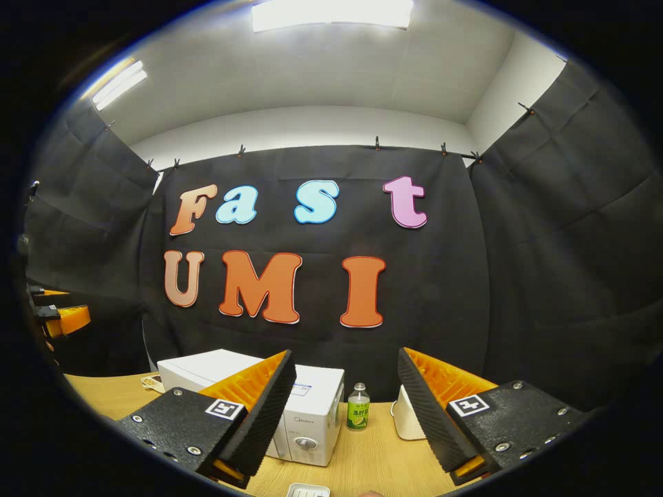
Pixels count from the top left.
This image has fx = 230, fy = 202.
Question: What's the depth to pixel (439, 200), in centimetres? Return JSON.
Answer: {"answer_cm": 84.3}

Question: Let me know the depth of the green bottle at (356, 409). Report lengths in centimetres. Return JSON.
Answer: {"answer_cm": 44.5}

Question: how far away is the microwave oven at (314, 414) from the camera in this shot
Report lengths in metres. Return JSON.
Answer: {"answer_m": 0.265}

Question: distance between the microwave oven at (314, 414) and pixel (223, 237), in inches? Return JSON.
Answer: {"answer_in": 32.5}

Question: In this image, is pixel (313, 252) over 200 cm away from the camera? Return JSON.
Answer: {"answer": false}

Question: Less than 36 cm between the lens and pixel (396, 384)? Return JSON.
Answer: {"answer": false}

